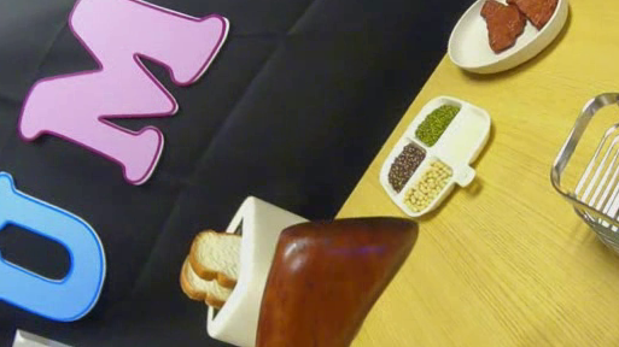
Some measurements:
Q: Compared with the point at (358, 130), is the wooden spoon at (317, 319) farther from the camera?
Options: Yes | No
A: No
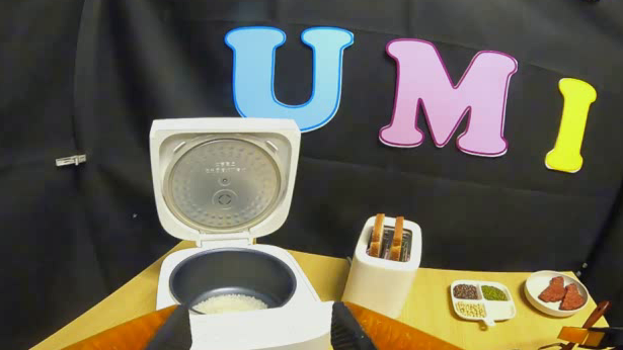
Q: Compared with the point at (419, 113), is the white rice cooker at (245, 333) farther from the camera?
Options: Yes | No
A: No
